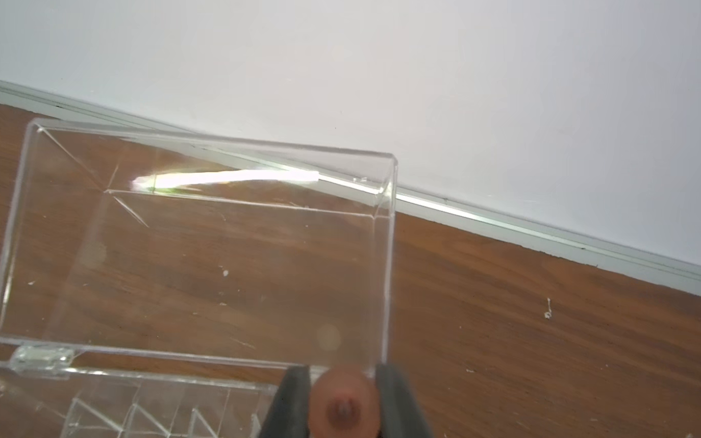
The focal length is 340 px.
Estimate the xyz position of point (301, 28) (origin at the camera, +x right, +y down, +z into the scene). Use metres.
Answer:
(-0.040, -0.146, 0.268)

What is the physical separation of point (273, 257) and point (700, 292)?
39.9 cm

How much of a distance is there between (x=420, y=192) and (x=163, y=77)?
288 mm

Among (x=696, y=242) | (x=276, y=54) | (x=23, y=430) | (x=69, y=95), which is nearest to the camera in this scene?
(x=23, y=430)

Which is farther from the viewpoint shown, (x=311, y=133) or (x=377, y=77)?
(x=311, y=133)

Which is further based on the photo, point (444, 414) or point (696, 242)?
point (696, 242)

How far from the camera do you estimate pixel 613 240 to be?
33.8cm

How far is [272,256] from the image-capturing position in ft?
1.033

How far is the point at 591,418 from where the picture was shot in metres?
0.267

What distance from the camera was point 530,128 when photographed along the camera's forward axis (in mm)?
284

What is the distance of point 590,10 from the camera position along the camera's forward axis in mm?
221

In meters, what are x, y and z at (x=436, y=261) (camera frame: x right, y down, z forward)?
(0.080, 0.036, 0.335)

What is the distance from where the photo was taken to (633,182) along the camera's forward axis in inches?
11.57

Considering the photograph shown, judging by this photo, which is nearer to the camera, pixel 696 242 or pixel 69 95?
pixel 696 242

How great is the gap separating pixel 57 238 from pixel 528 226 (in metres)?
0.444

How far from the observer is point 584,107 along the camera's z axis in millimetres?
263

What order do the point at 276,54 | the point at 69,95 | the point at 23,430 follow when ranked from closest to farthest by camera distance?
the point at 23,430, the point at 276,54, the point at 69,95

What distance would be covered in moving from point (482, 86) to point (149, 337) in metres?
0.312

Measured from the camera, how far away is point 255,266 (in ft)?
1.006

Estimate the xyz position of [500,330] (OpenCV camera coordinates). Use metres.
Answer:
(0.122, 0.084, 0.299)

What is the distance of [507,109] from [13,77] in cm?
55.5

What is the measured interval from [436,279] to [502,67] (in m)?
0.172

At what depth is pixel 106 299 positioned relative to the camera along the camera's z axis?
269mm
